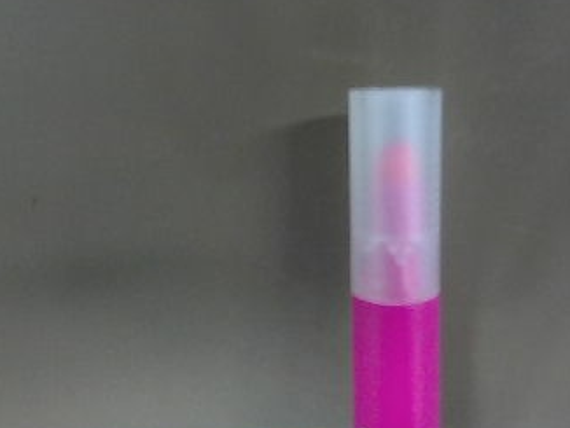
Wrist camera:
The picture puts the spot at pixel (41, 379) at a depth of 182 millimeters.
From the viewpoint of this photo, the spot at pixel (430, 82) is 153 millimeters away.
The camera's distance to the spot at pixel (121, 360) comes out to 178 millimeters.
